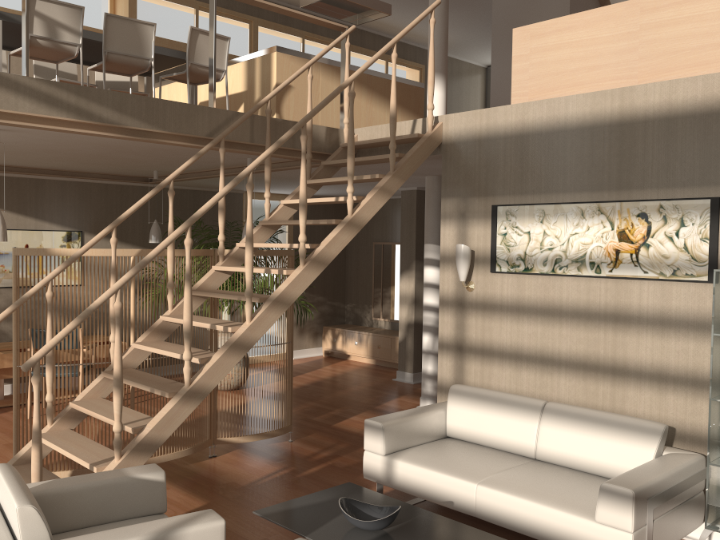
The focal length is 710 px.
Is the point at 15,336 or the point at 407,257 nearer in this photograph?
the point at 15,336

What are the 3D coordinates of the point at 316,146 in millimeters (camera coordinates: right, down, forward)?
(-373, -1044, 5988)

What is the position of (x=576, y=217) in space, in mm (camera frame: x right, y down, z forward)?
(1418, -343, 4684)

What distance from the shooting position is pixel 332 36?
35.1 ft

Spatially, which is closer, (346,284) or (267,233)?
(267,233)

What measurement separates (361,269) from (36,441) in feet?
25.1

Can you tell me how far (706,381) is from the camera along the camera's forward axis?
414 centimetres

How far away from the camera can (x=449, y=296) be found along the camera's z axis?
5453 millimetres

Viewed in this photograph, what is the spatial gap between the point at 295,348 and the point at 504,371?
5690mm

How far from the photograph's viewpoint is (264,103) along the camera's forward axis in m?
5.43

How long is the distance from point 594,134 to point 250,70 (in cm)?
389

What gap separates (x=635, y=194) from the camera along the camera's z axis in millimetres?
4420

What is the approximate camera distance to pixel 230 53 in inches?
371

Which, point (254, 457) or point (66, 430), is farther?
point (254, 457)

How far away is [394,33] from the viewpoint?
1146 cm

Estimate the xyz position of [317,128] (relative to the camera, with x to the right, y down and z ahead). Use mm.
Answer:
(-359, -1200, 5991)

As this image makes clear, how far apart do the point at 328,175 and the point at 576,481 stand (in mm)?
3129

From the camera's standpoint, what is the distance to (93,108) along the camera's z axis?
4617 mm

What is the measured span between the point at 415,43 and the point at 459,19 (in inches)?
55.2

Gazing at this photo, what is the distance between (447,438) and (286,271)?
159 cm

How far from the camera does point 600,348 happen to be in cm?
459

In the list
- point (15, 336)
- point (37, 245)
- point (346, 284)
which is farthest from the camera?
point (346, 284)

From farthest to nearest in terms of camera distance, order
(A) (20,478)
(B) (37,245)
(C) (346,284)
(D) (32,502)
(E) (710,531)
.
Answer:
(C) (346,284) → (B) (37,245) → (E) (710,531) → (A) (20,478) → (D) (32,502)
